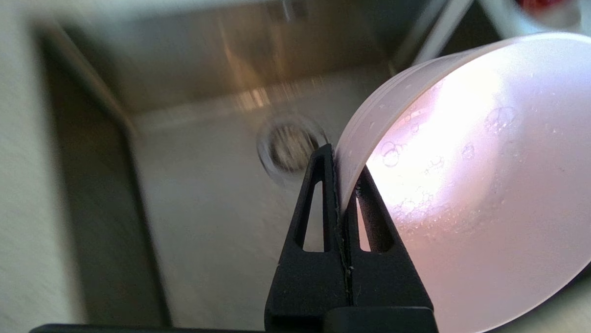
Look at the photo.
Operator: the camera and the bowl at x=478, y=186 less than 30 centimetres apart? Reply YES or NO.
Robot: YES
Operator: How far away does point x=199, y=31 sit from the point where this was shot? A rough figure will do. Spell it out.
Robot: Thirty-nine centimetres
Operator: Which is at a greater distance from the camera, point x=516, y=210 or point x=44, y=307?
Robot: Point x=44, y=307
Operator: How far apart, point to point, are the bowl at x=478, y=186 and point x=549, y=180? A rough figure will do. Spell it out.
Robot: Three centimetres
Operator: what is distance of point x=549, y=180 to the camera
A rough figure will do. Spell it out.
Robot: Seventeen centimetres
